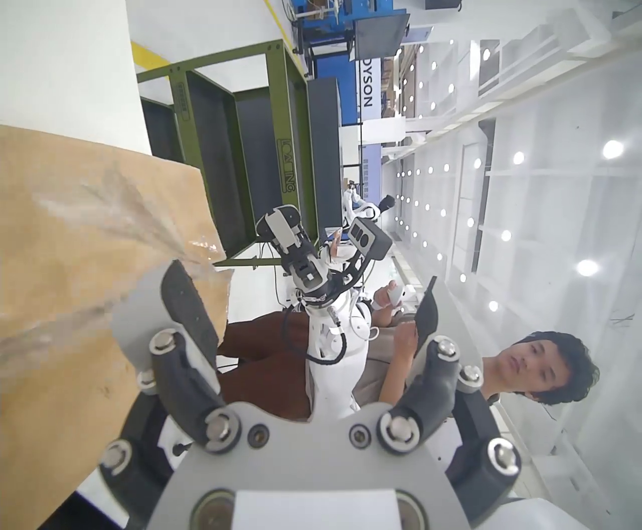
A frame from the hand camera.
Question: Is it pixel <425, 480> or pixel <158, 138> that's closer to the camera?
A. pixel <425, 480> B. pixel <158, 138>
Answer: A. pixel <425, 480>

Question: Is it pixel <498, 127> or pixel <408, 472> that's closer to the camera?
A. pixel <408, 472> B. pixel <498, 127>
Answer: A. pixel <408, 472>

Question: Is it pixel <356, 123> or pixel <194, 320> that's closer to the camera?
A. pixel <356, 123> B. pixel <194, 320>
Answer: B. pixel <194, 320>

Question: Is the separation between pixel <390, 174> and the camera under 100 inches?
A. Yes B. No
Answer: B. No

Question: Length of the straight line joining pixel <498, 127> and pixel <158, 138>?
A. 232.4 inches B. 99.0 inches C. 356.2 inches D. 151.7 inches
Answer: A. 232.4 inches

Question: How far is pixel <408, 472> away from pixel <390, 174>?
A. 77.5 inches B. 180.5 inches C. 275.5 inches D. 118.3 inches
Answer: C. 275.5 inches

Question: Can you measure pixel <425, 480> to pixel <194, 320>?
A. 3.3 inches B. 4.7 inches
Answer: A. 3.3 inches

